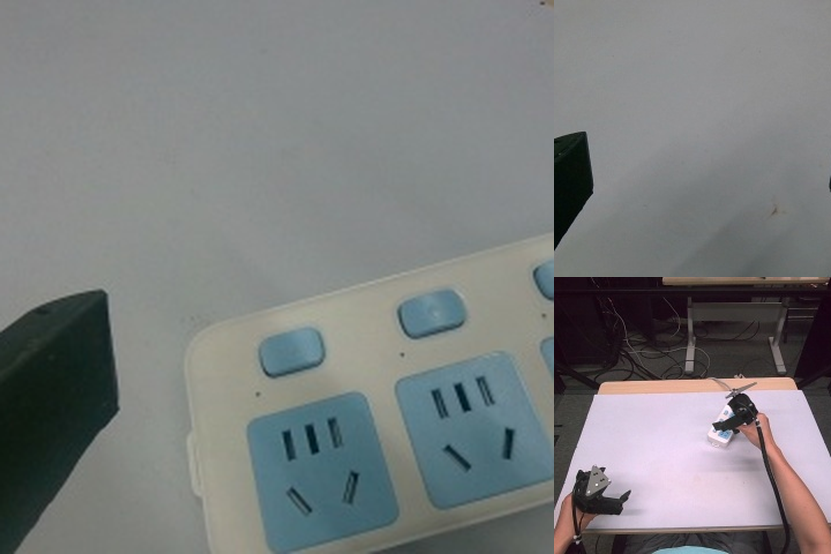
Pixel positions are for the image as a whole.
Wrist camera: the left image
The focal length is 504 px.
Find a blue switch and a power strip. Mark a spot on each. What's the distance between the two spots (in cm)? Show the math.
Blue switch: at (430, 312), depth ≈ 14.4 cm
Power strip: at (471, 391), depth ≈ 13.5 cm
Difference in the image plane ≈ 2.2 cm
Depth difference = 14.4 - 13.5 = 0.9 cm
Total distance = sqrt(difference in the image plane^2 + depth difference^2) = sqrt(2.2^2 + 0.9^2) = 2.4 cm
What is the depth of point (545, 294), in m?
0.144
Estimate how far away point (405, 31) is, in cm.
23.9
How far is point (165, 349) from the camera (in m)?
0.181
